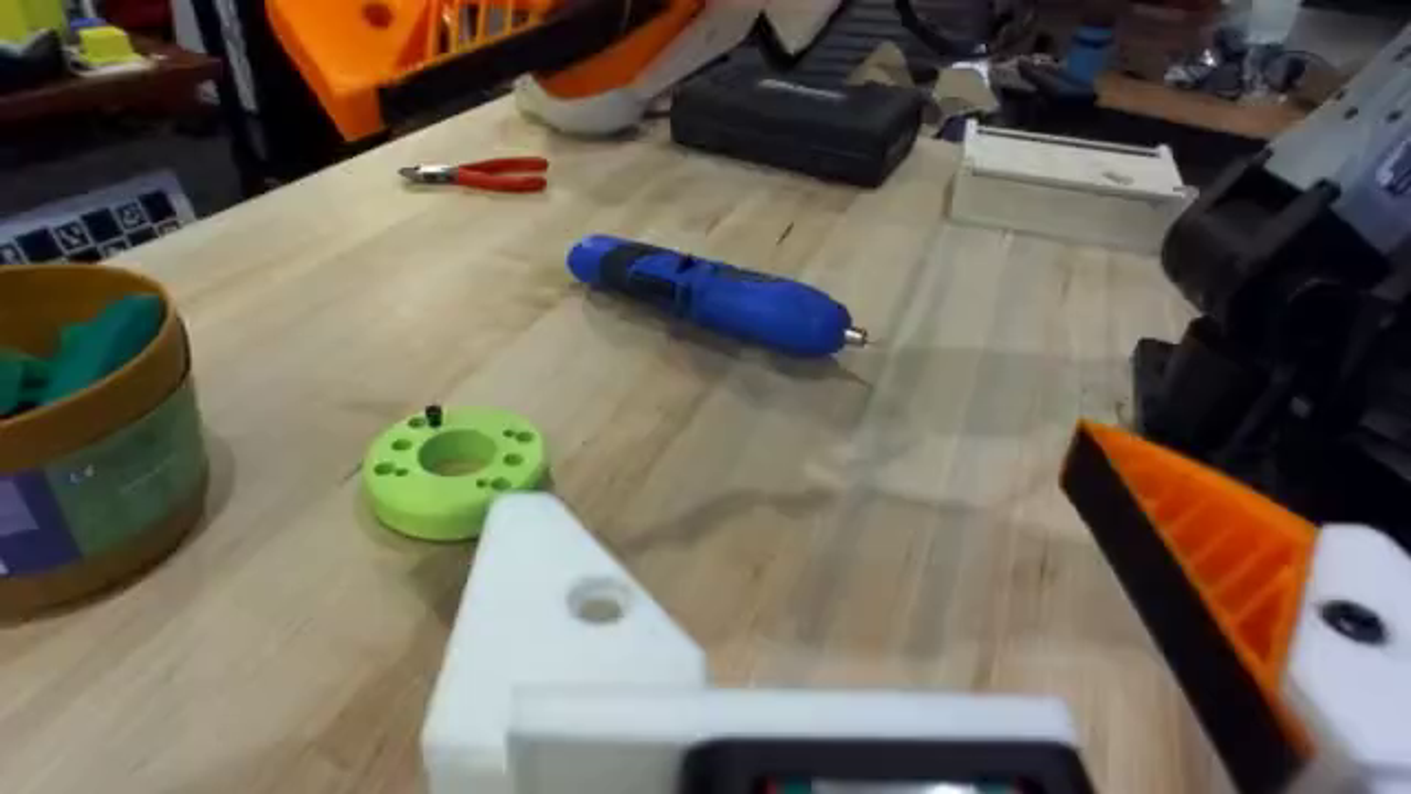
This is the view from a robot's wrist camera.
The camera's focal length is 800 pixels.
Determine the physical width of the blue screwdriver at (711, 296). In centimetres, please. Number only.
4.3
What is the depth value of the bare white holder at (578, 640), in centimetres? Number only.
11.9
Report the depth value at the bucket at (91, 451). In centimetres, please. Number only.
30.4
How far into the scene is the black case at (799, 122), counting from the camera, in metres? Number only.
0.770
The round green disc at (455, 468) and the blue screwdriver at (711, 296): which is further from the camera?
blue screwdriver
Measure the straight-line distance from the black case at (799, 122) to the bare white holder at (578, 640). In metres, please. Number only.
0.728
